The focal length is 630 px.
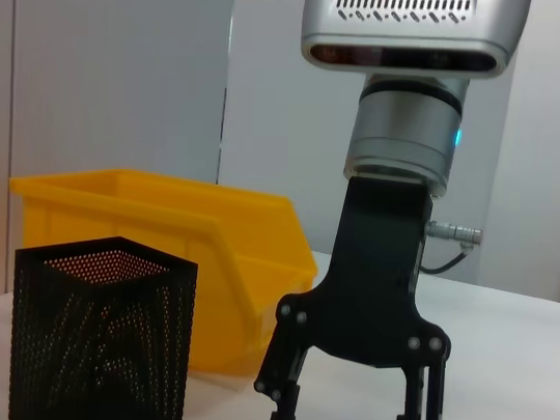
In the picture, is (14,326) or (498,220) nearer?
(14,326)

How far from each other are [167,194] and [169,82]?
9.58 inches

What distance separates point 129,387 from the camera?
1.105 ft

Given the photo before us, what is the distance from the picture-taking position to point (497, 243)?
2.70 meters

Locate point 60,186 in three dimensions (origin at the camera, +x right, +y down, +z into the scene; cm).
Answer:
(-18.5, -2.0, 53.6)

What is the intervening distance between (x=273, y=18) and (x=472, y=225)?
41.2 centimetres

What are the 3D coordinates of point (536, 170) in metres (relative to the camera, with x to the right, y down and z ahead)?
(1.057, -0.162, 2.627)

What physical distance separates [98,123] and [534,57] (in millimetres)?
2282

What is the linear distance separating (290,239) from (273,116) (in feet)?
1.33

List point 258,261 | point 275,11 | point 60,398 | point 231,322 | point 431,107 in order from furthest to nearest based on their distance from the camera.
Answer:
1. point 275,11
2. point 258,261
3. point 231,322
4. point 60,398
5. point 431,107

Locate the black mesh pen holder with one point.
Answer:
[101,354]

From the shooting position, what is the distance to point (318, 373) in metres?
0.49

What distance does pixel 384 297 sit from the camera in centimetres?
28.0

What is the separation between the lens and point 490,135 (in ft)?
2.93

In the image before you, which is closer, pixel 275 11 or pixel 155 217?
pixel 155 217

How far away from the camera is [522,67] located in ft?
8.40

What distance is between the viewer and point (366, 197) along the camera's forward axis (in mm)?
294

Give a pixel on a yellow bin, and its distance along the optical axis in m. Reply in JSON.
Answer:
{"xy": [163, 240], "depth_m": 0.457}

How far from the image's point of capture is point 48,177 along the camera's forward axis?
52.3 centimetres
